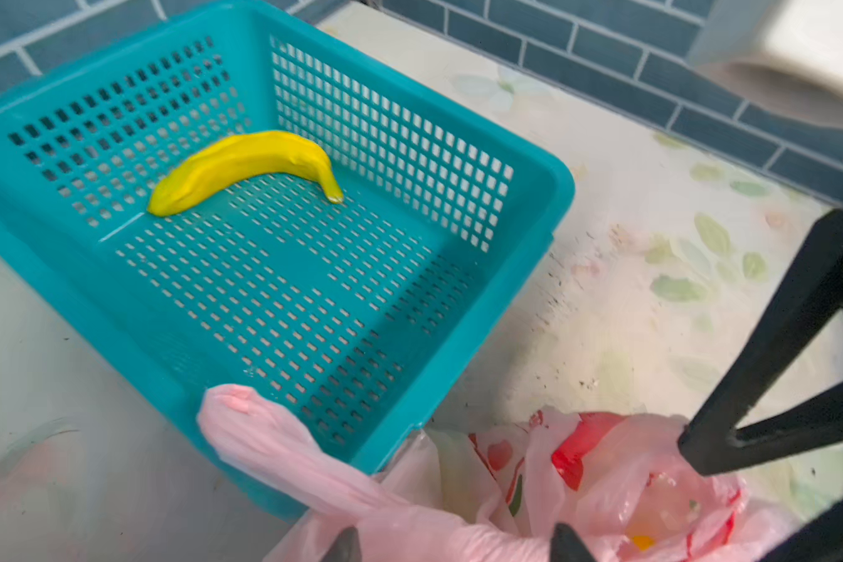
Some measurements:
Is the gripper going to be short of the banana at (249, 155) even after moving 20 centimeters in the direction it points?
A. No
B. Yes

B.

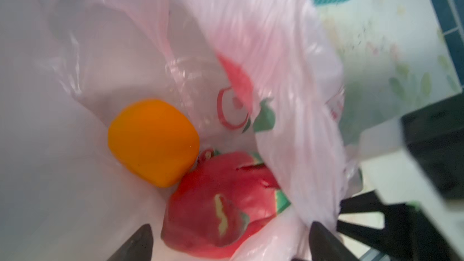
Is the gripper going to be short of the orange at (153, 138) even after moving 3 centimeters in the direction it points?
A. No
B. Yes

B.

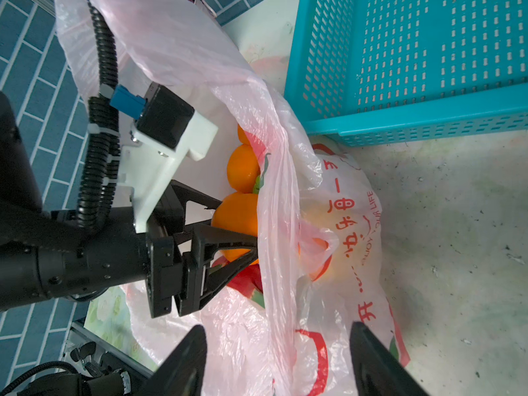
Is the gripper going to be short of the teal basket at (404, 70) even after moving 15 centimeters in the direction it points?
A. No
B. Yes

B.

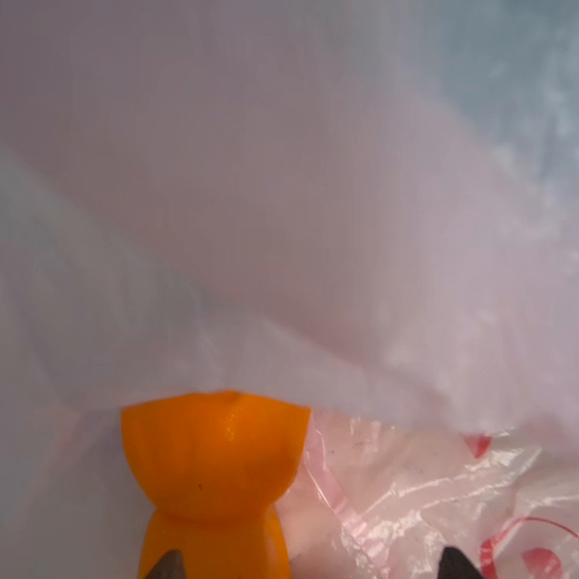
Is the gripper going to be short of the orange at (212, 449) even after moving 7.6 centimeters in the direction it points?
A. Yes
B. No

B.

